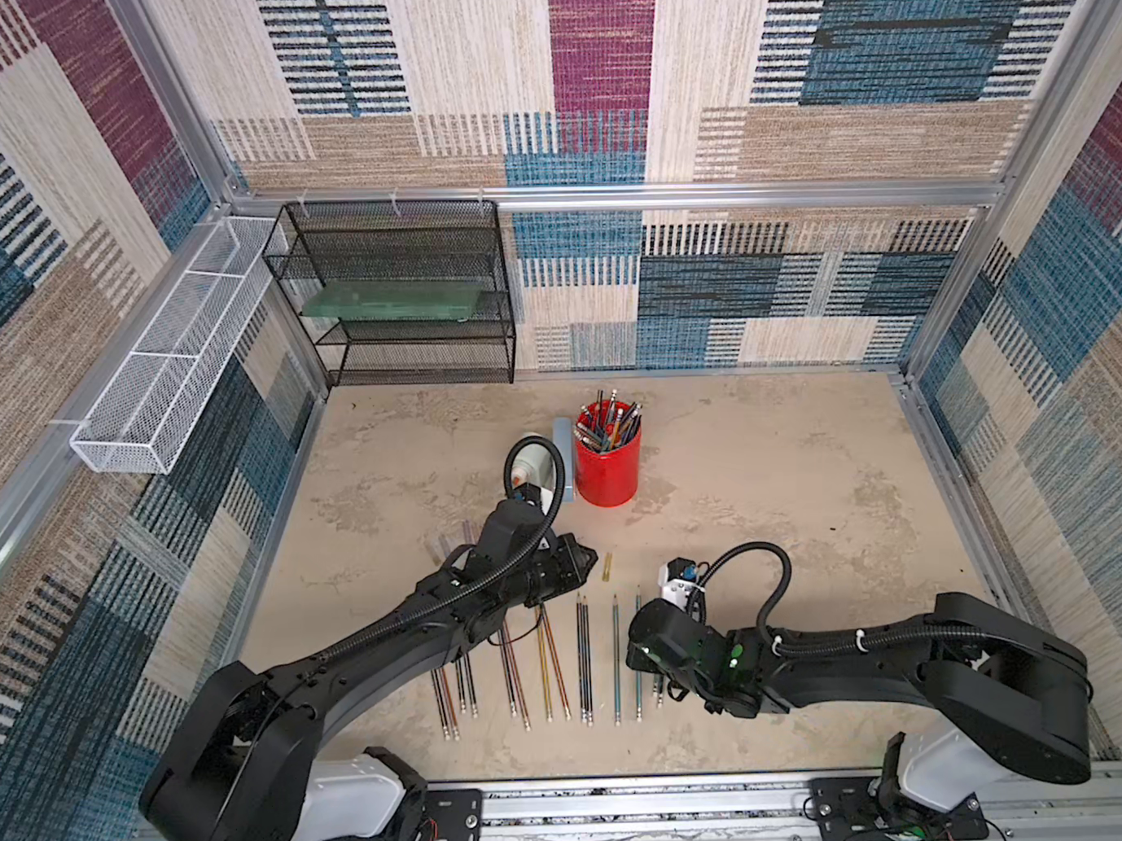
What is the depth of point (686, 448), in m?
1.129
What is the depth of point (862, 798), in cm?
76.0
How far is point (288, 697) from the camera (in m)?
0.450
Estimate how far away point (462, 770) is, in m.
0.792
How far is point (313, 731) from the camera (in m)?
0.429
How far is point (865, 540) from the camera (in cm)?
99.4
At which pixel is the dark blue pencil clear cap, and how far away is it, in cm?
(577, 599), 93.4 cm
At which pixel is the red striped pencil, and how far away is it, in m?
(451, 714), 0.831 m
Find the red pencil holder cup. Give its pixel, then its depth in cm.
(607, 431), 96.0 cm
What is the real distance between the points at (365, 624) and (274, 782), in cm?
15.3
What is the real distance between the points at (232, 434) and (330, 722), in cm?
67.1
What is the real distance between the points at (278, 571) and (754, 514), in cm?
77.5
